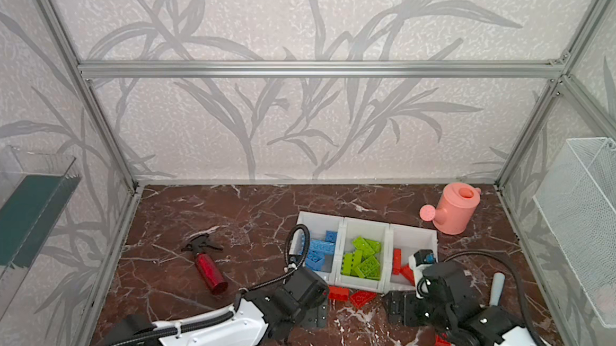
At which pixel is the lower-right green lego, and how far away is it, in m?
(358, 270), 0.968 m
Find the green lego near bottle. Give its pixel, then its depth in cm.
(348, 258), 101.3 cm
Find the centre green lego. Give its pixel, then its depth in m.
(370, 268), 0.982 m
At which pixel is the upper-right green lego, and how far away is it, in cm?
(360, 243), 105.8 cm
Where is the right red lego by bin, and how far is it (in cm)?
(359, 299), 95.3 cm
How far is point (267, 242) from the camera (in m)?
1.090
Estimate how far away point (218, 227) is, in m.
1.128
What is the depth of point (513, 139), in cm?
115.4
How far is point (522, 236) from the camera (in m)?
1.159
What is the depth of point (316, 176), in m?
1.261
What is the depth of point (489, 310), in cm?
61.7
